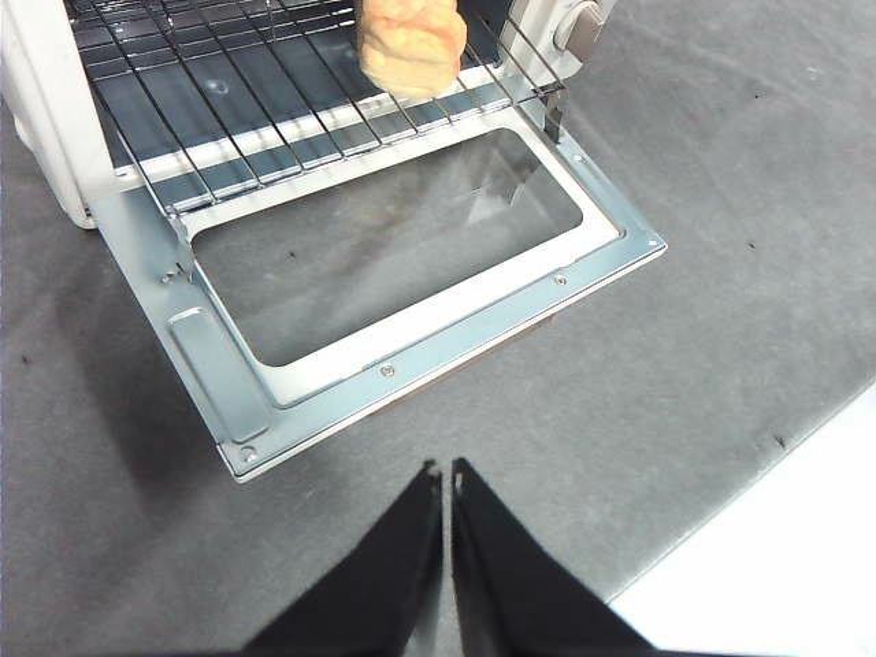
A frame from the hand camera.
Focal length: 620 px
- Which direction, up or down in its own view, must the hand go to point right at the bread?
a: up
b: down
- a: up
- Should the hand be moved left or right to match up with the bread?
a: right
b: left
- b: left
